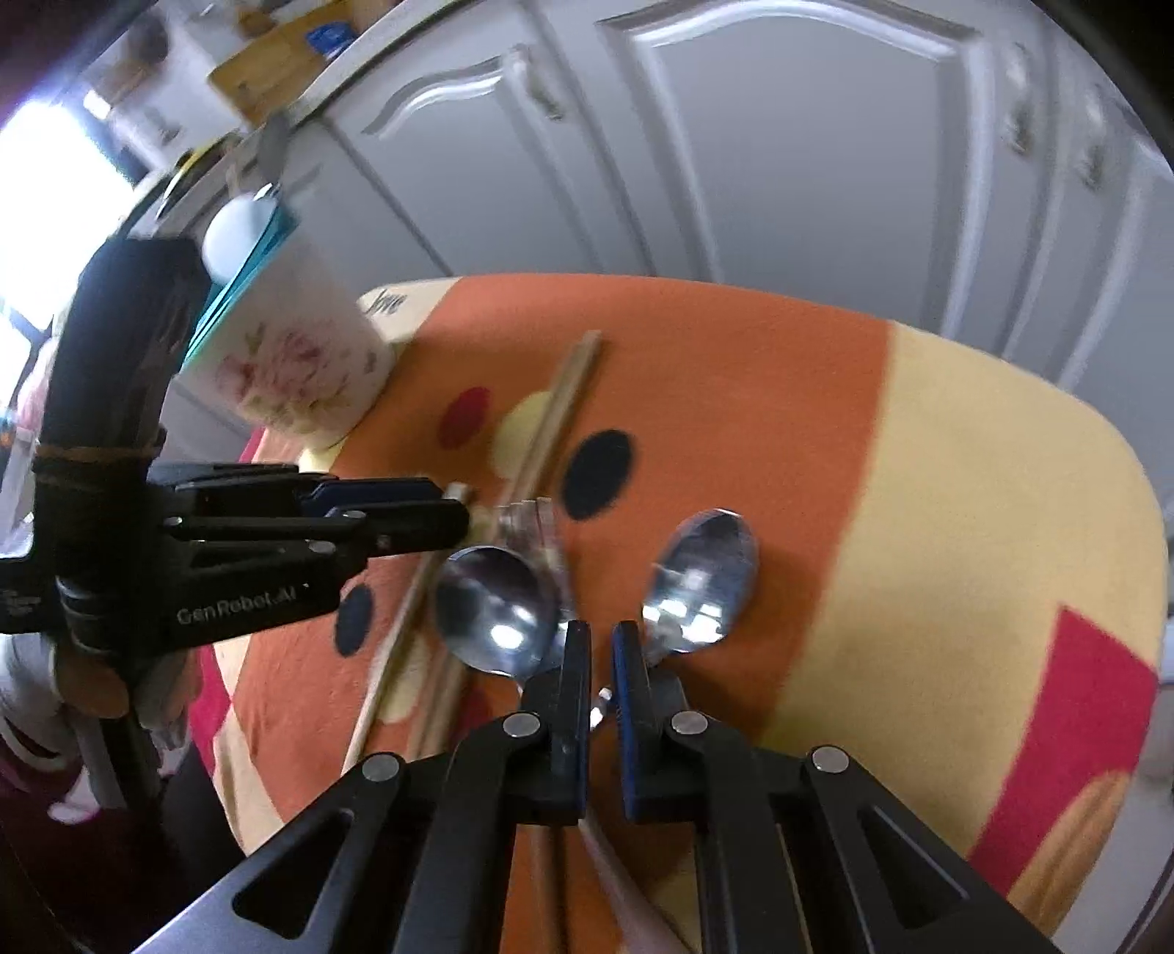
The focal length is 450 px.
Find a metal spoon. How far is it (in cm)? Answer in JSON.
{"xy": [703, 577], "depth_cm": 12.1}
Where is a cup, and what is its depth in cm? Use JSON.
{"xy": [283, 349], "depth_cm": 18.0}
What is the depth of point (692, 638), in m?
0.123
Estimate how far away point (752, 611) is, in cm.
12.5
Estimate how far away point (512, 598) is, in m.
0.131
